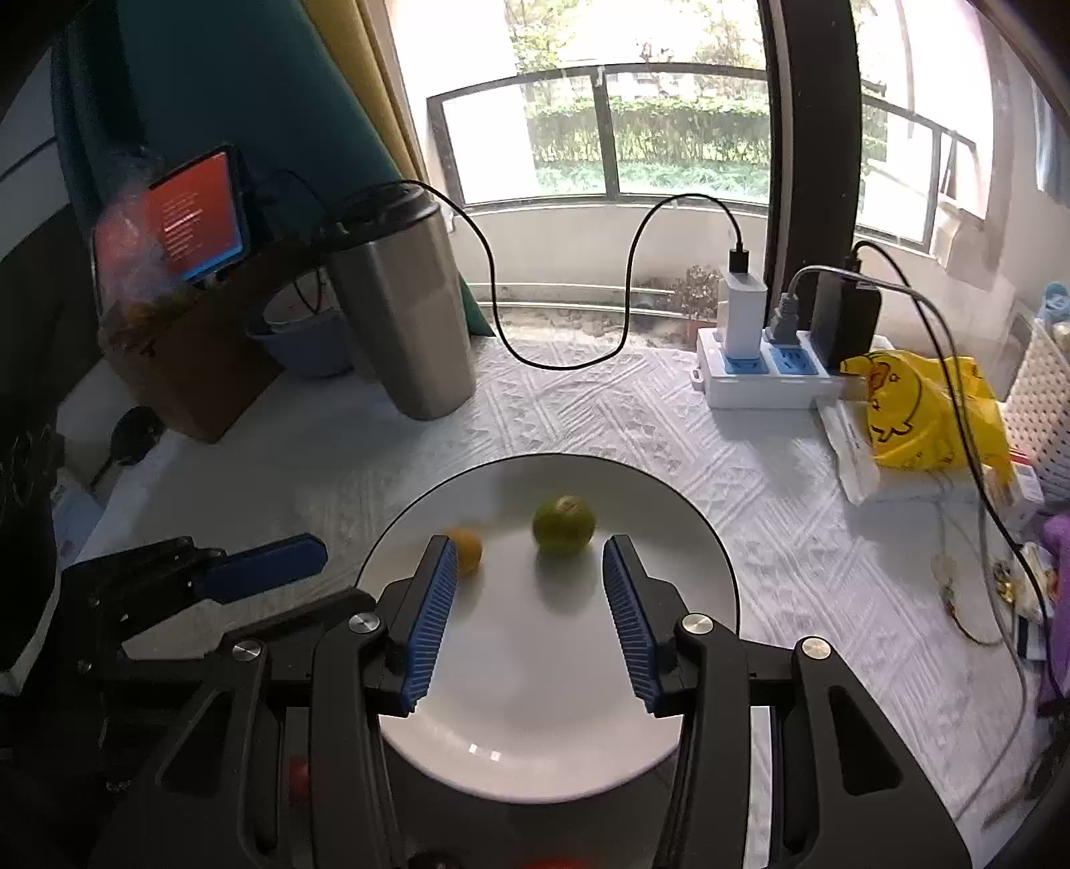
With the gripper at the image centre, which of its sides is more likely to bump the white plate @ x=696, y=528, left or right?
right
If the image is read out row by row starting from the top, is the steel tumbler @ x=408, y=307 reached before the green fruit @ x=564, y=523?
yes
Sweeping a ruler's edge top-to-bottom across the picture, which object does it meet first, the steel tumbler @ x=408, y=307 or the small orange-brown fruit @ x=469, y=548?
the steel tumbler
